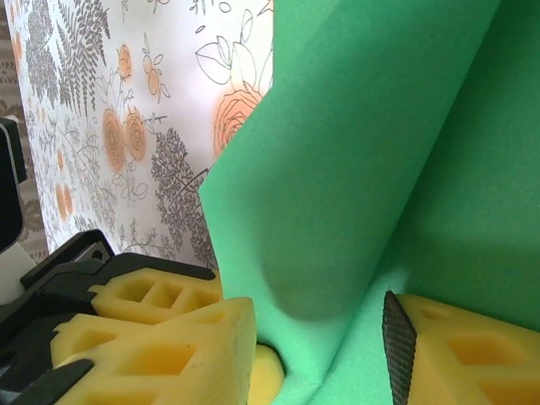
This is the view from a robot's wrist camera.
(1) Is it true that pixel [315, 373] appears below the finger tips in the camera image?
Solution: yes
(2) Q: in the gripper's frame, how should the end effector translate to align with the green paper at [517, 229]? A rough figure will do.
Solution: right: 4 cm, then up: 3 cm
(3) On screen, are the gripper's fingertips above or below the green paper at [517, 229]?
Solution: below
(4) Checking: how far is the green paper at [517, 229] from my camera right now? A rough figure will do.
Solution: around 7 cm
